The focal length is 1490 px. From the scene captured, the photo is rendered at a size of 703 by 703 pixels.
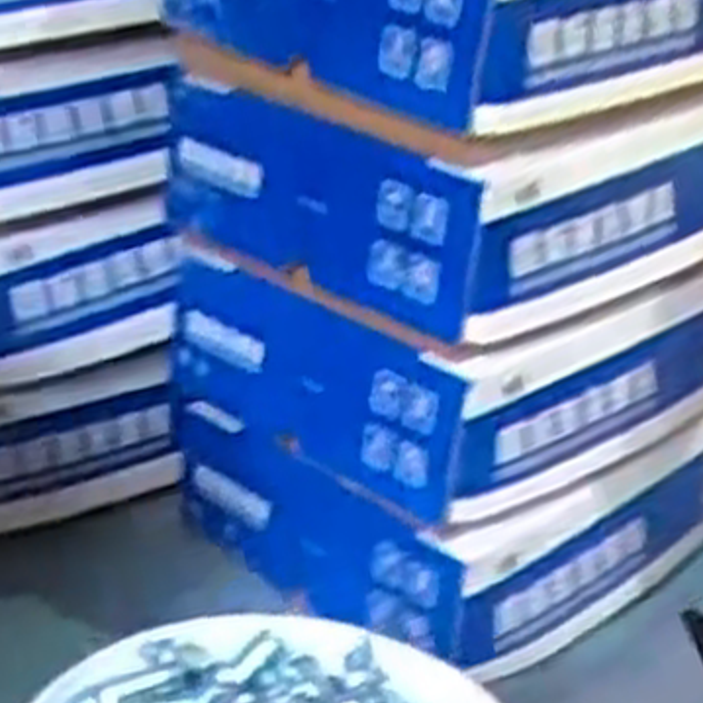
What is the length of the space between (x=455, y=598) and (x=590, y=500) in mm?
144

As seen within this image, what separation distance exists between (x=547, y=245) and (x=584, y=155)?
67 mm

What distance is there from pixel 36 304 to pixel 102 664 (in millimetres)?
467

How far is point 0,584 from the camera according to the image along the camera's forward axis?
1.179 meters

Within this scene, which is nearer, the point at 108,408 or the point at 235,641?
the point at 235,641

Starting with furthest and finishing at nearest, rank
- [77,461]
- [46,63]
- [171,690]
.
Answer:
[77,461] → [46,63] → [171,690]

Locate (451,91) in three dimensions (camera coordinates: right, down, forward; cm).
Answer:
(5.9, -15.5, 88.9)

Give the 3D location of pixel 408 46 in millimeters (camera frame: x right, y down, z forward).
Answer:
(34, -183, 895)

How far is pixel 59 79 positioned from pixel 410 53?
31.7 cm

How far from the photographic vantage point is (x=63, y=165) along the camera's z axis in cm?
111.3

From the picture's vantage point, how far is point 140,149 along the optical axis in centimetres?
114.2

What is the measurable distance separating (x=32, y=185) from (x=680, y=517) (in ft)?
1.882

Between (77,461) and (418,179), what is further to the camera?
(77,461)

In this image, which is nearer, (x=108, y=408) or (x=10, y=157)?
(x=10, y=157)

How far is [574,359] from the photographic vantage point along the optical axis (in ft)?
3.416

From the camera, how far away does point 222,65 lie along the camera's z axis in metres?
1.082

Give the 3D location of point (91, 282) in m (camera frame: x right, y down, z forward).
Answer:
(-0.202, -0.053, 1.146)

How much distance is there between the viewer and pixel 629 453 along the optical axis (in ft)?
3.689

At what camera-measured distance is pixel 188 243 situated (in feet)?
3.769

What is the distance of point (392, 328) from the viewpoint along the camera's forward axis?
100.8 centimetres

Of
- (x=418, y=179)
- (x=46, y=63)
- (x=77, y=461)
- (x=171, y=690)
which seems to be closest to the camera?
(x=171, y=690)

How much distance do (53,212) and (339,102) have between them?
26.3cm

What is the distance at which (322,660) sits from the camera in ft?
2.448
